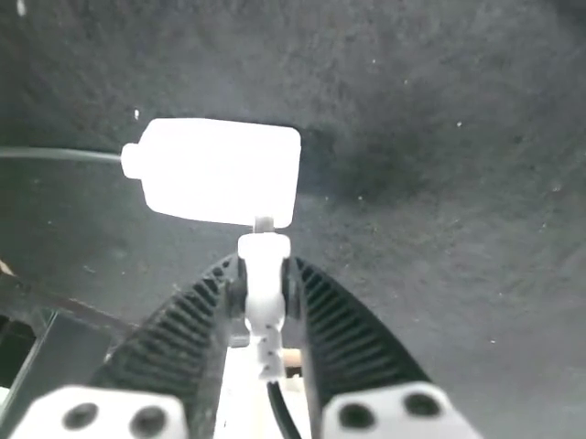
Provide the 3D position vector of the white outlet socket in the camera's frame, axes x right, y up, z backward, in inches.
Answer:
(-0.8, 0.5, -5.1)
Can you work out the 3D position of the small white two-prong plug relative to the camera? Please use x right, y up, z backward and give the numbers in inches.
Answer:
(-0.3, -0.8, -4.9)
